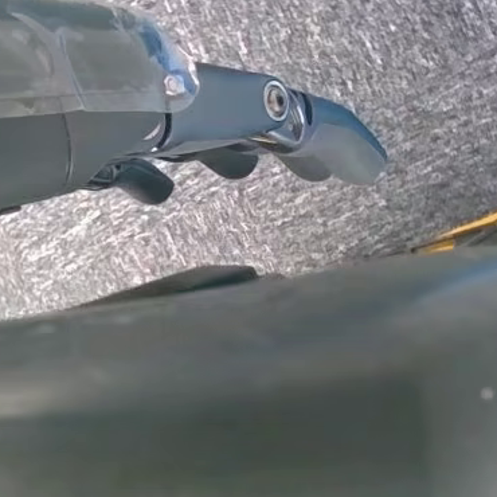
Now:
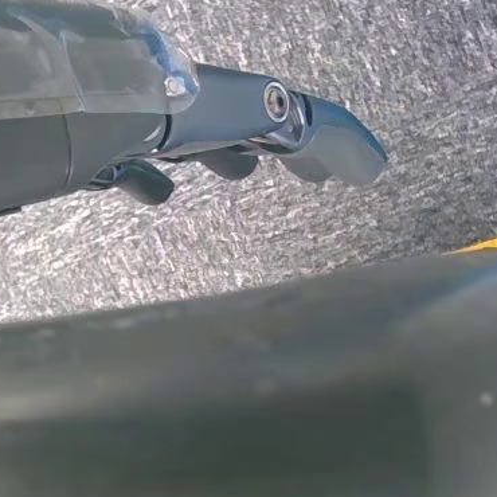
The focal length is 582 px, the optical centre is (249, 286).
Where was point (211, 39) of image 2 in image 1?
[210, 31]
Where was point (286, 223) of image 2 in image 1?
[295, 209]
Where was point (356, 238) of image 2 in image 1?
[366, 219]
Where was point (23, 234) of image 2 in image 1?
[36, 239]
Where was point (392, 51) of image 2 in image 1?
[392, 27]
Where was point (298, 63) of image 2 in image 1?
[298, 48]
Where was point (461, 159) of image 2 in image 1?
[467, 131]
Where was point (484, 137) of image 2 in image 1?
[489, 107]
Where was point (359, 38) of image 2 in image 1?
[357, 17]
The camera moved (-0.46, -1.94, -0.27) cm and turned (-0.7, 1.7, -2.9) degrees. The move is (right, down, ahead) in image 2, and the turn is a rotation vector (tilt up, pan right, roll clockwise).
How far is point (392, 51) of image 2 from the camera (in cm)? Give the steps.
Match in image 1: (392, 27)
Lens distortion: small
Without the rotation = (392, 27) rotated by (0.7, -1.7, 2.9) degrees = (388, 27)
Parallax in y = 27 - 51 = -24 px
Pixels from centre = 27 - 286 = -259 px
Depth = (focal length * move down - pixels from centre * move ahead) / parallax = (582 * (-1.94) - (-259) * (-0.27)) / (-24) = (-1129.08 - 69.93) / (-24) = -1199.01 / (-24) = 50.0 cm
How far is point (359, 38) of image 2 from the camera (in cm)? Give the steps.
Match in image 1: (357, 17)
Lens distortion: small
Without the rotation = (357, 17) rotated by (0.7, -1.7, 2.9) degrees = (353, 15)
Parallax in y = 15 - 38 = -23 px
Pixels from centre = 15 - 286 = -271 px
Depth = (focal length * move down - pixels from centre * move ahead) / parallax = (582 * (-1.94) - (-271) * (-0.27)) / (-23) = (-1129.08 - 73.17) / (-23) = -1202.25 / (-23) = 52.3 cm
